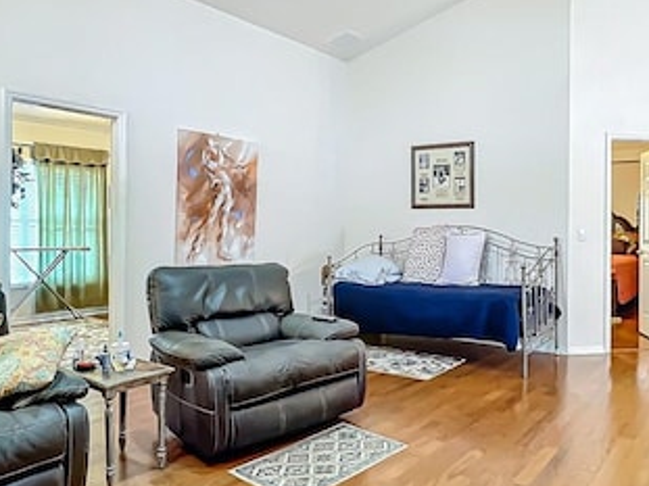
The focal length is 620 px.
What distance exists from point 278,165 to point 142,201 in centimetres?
173

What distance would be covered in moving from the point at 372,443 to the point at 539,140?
143 inches

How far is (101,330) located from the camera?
6.89 meters

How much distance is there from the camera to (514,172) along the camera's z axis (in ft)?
19.6

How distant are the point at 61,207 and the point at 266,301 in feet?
16.8

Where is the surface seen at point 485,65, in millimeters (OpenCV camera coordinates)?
(1658, -1824, 6180)

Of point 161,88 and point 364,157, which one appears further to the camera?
point 364,157

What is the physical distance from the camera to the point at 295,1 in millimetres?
5611

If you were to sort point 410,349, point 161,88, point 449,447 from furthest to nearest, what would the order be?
point 410,349, point 161,88, point 449,447

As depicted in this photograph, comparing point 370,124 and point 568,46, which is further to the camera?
point 370,124

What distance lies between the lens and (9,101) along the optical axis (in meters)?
4.11

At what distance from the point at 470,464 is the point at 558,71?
4006 millimetres

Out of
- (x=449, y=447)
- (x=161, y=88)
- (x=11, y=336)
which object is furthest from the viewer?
(x=161, y=88)

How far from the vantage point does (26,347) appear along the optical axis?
2717mm

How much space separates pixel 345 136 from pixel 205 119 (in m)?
2.13

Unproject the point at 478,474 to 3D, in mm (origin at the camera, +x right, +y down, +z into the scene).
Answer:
(766, 1134, 3024)

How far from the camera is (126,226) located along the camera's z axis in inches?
191

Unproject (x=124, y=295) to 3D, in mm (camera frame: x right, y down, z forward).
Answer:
(-1538, 397, 4855)

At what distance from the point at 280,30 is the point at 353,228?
233cm

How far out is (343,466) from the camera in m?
3.13

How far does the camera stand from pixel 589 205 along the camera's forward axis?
5659 millimetres

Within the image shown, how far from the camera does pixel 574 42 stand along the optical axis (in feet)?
18.3

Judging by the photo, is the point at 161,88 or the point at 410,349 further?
the point at 410,349
